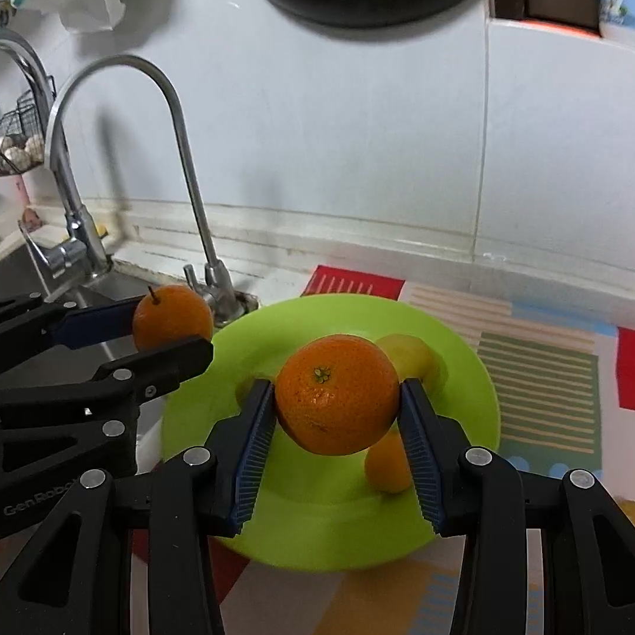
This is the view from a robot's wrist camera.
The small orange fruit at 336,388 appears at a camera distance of 104 mm.
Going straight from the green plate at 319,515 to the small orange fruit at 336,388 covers 114 mm.
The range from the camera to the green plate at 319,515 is 168 mm.
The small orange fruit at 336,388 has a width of 39 mm.
